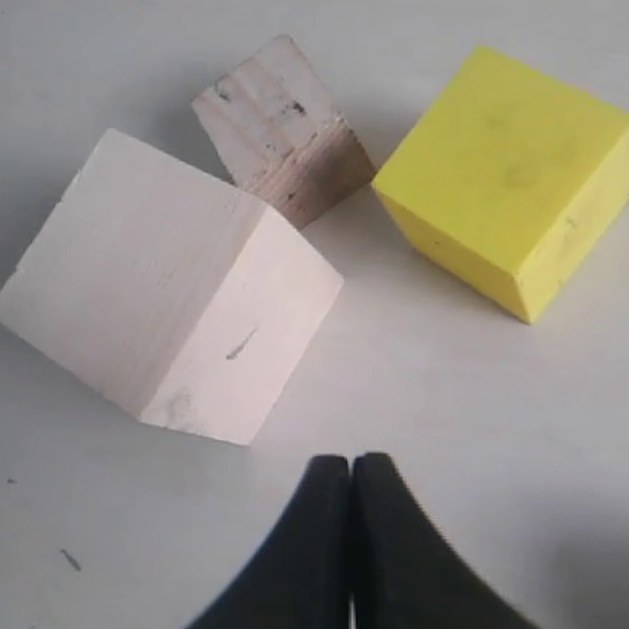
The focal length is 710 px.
### From the tips of the fingers, how far forward along the approach axis is the yellow cube at [507, 180]?
About 0.124 metres

### fingertips—the large pale wooden cube at [164, 285] distance?
About 0.138 metres

### Is the yellow cube at [507, 180] rightward of where the gripper currently is? Write 1 for yes and 0 for no.
1

